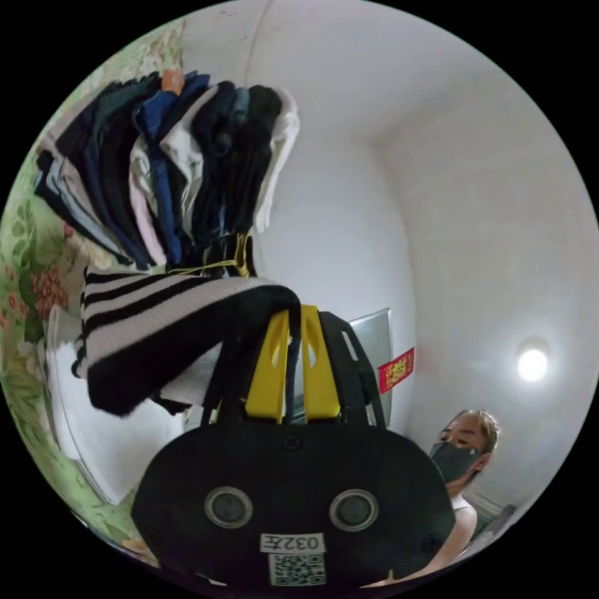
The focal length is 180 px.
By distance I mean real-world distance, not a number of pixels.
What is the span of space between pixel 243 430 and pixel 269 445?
0.010 m

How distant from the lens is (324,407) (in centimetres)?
6.3

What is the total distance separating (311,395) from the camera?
0.067 metres

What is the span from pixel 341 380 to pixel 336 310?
5.240 ft

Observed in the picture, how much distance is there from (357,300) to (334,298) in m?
0.256

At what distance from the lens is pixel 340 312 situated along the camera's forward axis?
5.424 ft

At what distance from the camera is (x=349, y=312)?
1.682 m

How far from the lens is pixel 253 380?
7.2cm

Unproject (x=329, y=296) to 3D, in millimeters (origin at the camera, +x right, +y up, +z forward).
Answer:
(270, 88, 1618)

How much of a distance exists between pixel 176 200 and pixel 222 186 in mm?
95

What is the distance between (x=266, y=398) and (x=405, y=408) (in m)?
2.872

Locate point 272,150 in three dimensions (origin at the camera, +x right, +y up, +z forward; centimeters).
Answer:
(-5.3, 29.7, 25.4)

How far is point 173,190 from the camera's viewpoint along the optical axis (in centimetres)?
22.7

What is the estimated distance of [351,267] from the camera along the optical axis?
1652 millimetres

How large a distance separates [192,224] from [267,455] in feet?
1.521

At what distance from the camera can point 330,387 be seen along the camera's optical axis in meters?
0.070

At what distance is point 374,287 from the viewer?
173.3 centimetres

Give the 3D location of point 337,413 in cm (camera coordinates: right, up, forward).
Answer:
(1.5, -4.3, 6.1)
